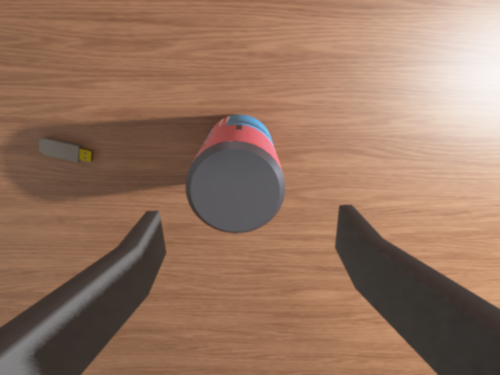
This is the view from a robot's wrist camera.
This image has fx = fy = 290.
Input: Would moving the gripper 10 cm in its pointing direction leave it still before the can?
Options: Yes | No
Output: No
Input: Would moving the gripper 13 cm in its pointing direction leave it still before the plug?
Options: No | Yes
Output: Yes
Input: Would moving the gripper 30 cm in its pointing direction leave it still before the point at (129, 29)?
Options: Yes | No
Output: No
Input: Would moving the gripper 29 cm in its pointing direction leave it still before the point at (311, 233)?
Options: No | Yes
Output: No
